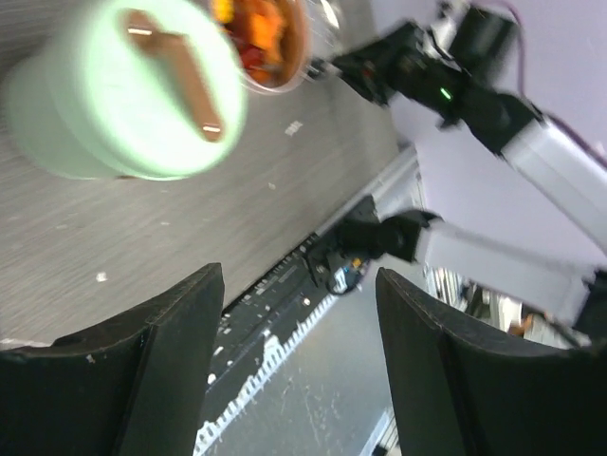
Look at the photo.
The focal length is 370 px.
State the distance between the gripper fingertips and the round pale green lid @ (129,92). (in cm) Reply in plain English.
The round pale green lid @ (129,92) is 13.4 centimeters away.
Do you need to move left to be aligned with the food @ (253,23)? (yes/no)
Yes
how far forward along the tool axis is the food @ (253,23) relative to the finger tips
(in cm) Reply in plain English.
Around 34.5 centimeters to go.
